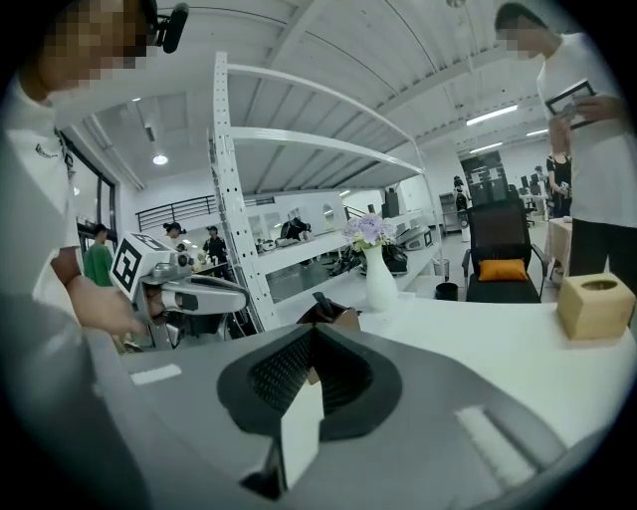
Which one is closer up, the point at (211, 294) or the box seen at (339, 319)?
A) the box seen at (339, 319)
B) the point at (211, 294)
B
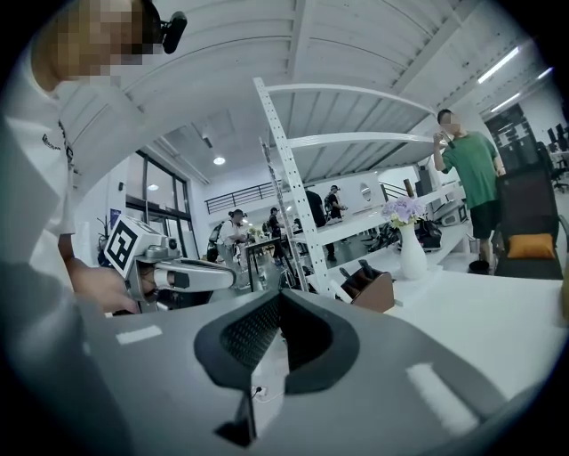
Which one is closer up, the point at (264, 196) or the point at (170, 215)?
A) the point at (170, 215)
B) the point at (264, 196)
A
